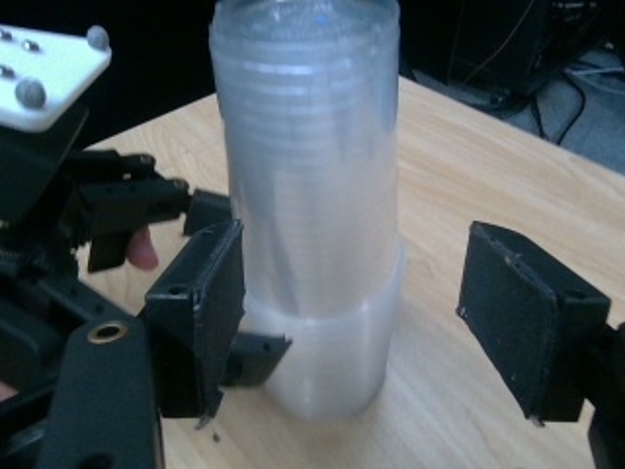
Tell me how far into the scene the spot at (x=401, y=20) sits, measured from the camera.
1.383 m
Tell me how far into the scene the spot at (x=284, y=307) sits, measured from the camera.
0.154 m
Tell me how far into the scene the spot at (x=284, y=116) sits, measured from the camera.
0.108 m
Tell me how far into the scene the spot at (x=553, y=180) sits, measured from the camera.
0.341 m
